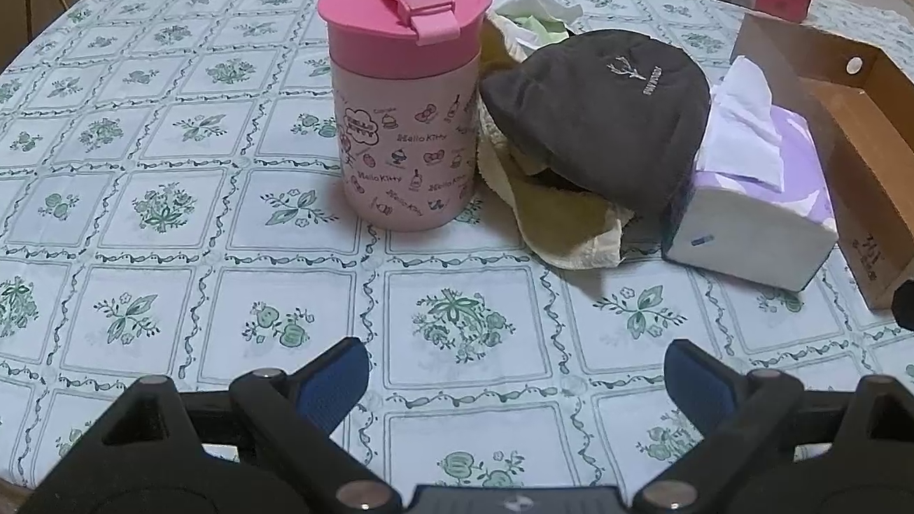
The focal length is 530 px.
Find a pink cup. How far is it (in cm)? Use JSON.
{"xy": [404, 23], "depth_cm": 22.4}
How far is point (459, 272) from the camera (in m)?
0.30
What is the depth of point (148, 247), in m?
0.27
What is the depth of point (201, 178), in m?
0.32
